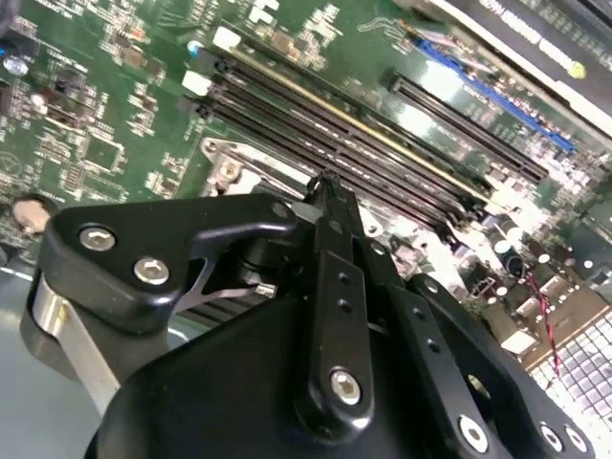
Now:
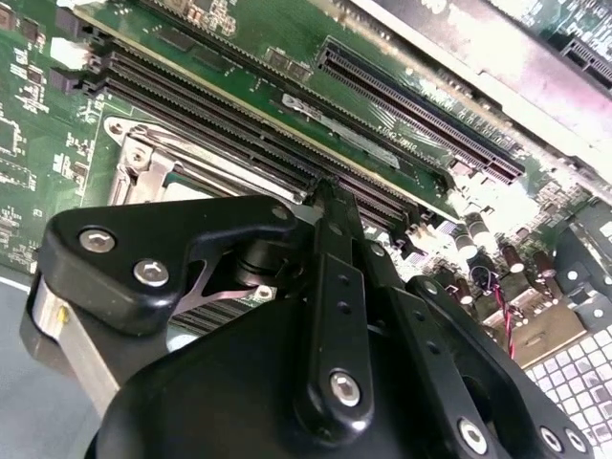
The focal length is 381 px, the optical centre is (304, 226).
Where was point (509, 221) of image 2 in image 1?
[533, 219]
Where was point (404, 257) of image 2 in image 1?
[453, 251]
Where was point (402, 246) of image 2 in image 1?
[450, 241]
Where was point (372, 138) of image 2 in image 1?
[429, 149]
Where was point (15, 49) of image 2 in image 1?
[137, 83]
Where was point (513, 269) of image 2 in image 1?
[540, 259]
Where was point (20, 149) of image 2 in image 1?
[120, 169]
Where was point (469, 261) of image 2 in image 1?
[502, 255]
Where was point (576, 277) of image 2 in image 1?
[591, 265]
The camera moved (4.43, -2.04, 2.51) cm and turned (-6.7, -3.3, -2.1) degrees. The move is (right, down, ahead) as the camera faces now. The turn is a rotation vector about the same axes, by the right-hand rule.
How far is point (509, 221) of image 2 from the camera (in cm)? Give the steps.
Match in image 1: (533, 219)
Lens distortion: small
With the camera's turn undone = (533, 219) rotated by (6.7, 3.3, 2.1) degrees = (567, 182)
Shift in x = 567 − 509 = 58 px
Pixels from centre = 567 − 304 = 263 px
Depth = (focal length × move right − pixels from centre × move ahead) ÷ shift = (381 × 4.43 − 263 × 2.51) ÷ 58 = (1687.83 − 660.13) ÷ 58 = 1027.7 ÷ 58 = 17.7 cm
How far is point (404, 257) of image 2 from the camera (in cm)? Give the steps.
Match in image 1: (453, 251)
Lens distortion: small
With the camera's turn undone = (453, 251) rotated by (6.7, 3.3, 2.1) degrees = (478, 212)
Shift in x = 478 − 404 = 74 px
Pixels from centre = 478 − 304 = 174 px
Depth = (focal length × move right − pixels from centre × move ahead) ÷ shift = (381 × 4.43 − 174 × 2.51) ÷ 74 = (1687.83 − 436.74) ÷ 74 = 1251.09 ÷ 74 = 16.9 cm
